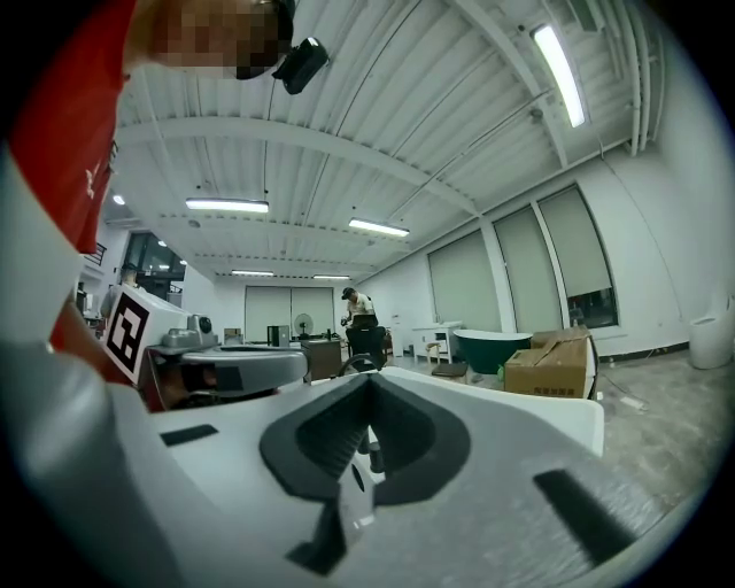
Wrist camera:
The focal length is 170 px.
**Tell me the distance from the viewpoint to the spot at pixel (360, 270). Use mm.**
Approximately 5617 mm.

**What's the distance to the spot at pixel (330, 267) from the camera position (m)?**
Approximately 5.319 m.

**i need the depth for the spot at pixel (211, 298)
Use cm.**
Approximately 495.9 cm.

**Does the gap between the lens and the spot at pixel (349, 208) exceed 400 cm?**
No.

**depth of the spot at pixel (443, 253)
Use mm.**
Approximately 3866 mm.

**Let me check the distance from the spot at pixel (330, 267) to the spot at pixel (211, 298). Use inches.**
Approximately 179.3 in.

